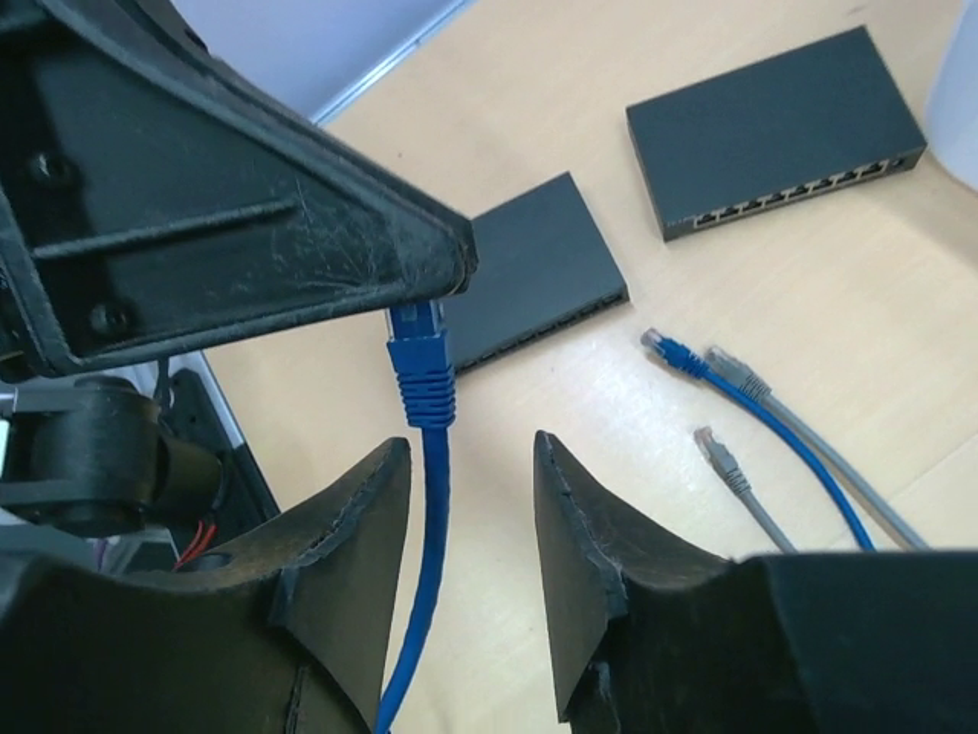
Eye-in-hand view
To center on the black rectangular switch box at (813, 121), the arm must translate right.
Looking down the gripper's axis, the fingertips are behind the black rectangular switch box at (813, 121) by 27.9 centimeters.
